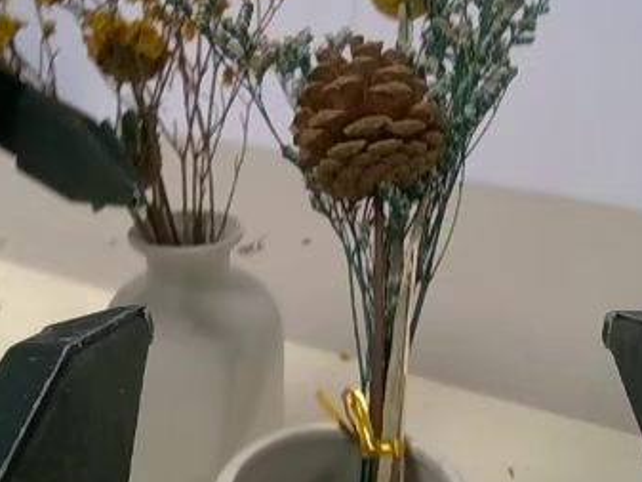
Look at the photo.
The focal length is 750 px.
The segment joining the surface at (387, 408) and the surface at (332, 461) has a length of 2.1 cm.
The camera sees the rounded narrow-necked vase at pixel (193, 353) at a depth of 28.5 cm.
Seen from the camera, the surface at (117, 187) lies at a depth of 20.7 cm.
